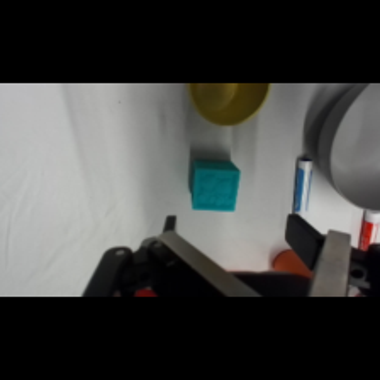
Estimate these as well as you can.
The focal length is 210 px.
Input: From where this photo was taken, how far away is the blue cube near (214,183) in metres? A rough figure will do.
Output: About 0.26 m
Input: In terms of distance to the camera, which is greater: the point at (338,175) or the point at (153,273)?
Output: The point at (338,175)
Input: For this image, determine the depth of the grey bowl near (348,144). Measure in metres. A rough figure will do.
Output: About 0.29 m
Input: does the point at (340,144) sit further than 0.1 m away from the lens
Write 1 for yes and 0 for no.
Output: 1
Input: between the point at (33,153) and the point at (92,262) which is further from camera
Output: The point at (92,262)
